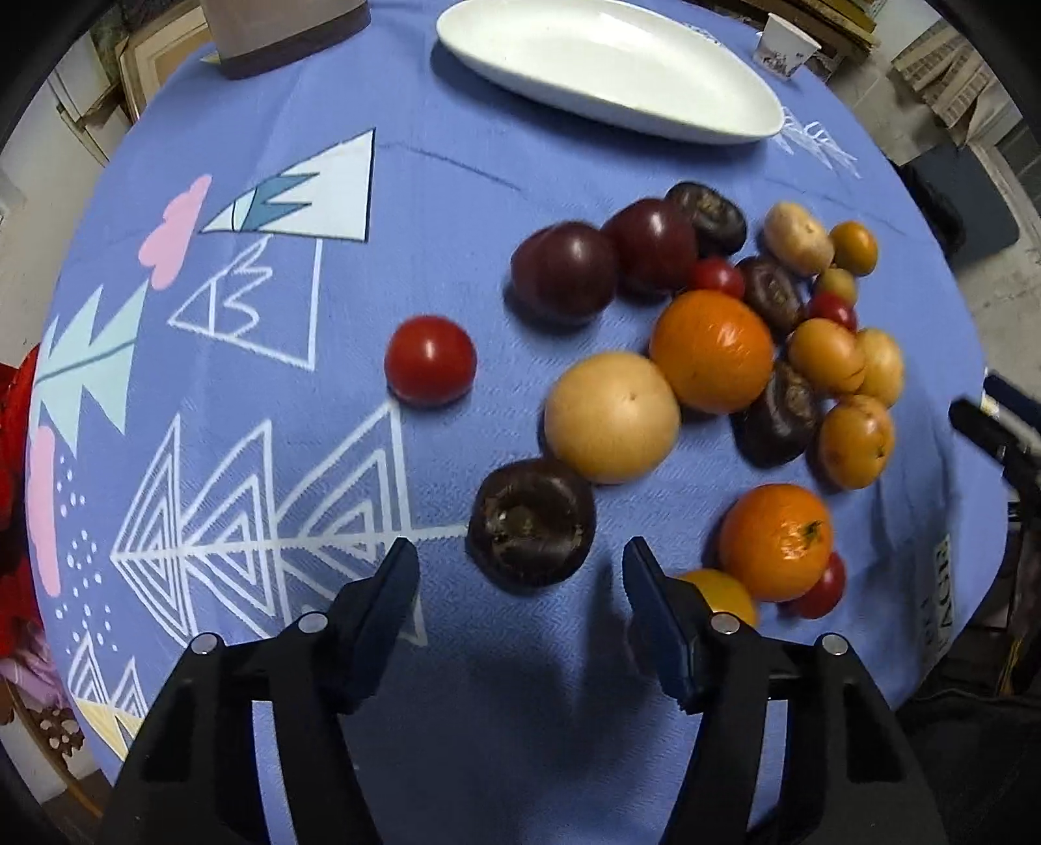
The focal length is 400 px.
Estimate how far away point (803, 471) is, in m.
0.153
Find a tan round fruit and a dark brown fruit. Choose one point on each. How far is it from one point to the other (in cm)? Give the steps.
Tan round fruit: at (610, 418), depth ≈ 11.6 cm
Dark brown fruit: at (531, 524), depth ≈ 11.7 cm
Difference across the image ≈ 3.9 cm
Depth difference = 11.7 - 11.6 = 0.1 cm
Straight-line distance = sqrt(difference across the image^2 + depth difference^2) = sqrt(3.9^2 + 0.1^2) = 3.9 cm
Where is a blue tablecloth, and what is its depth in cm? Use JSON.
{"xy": [215, 455], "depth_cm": 12.7}
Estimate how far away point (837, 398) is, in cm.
14.1
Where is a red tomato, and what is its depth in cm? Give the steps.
Position in the image: (430, 359)
Opposite edges: (384, 361), (477, 361)
Size in pixels = 477 - 384 = 93 px
True size ≈ 3.0 cm
Depth = focal length * true size / size in pixels = 400 * 3.0 / 93 = 12.9 cm
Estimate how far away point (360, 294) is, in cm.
14.5
